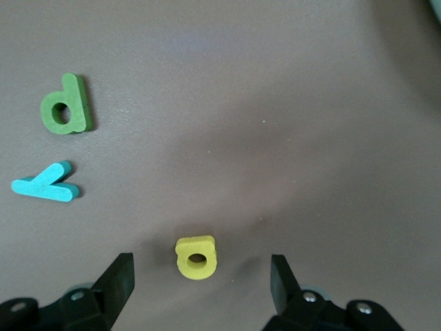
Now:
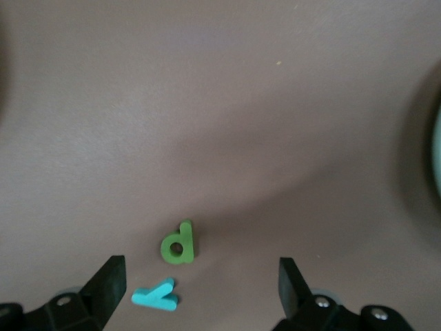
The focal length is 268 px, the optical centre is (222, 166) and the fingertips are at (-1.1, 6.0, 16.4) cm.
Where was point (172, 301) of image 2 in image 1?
[66, 189]
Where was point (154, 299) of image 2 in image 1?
[40, 186]
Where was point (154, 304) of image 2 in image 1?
[42, 193]
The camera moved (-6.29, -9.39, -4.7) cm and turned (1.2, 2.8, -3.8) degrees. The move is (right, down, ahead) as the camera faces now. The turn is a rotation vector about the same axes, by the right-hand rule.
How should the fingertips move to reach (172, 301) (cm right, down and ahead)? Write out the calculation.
Same point in image 1: (66, 189)
Lens distortion: small
Without the rotation = (66, 189) rotated by (-1.2, -2.8, 3.8) degrees = (46, 184)
Parallax in x = 46 − 172 = -126 px
Pixels from centre = 46 − 222 = -176 px
Depth = (focal length × move right − pixels from centre × move ahead) ÷ parallax = (268 × (-6.29) − (-176) × (-4.7)) ÷ (-126) = (-1685.72 − 827.2) ÷ (-126) = -2512.92 ÷ (-126) = 19.9 cm
Right of the camera = (x − centre x) × depth ÷ focal length = (172 − 222) × 19.9 ÷ 268 = -3.7 cm
Down from the camera = (y − centre y) × depth ÷ focal length = (301 − 166) × 19.9 ÷ 268 = 10.0 cm
Offset = (right, down, depth) − fingertips = (-3.7, 10.0, 19.9) − (-1.1, 6.0, 16.4) = (-2.6, 4.0, 3.5) cm
Is that point where the fingertips would close? no
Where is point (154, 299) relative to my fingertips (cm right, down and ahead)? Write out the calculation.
Same point in image 1: (40, 186)
Lens distortion: small
Without the rotation = (40, 186) rotated by (-1.2, -2.8, 3.8) degrees = (19, 179)
Parallax in x = 19 − 154 = -135 px
Pixels from centre = 19 − 222 = -203 px
Depth = (focal length × move right − pixels from centre × move ahead) ÷ parallax = (268 × (-6.29) − (-203) × (-4.7)) ÷ (-135) = (-1685.72 − 954.1) ÷ (-135) = -2639.82 ÷ (-135) = 19.6 cm
Right of the camera = (x − centre x) × depth ÷ focal length = (154 − 222) × 19.6 ÷ 268 = -5.0 cm
Down from the camera = (y − centre y) × depth ÷ focal length = (299 − 166) × 19.6 ÷ 268 = 9.7 cm
Offset = (right, down, depth) − fingertips = (-5.0, 9.7, 19.6) − (-1.1, 6.0, 16.4) = (-3.9, 3.7, 3.2) cm
Is that point where the fingertips would close? no
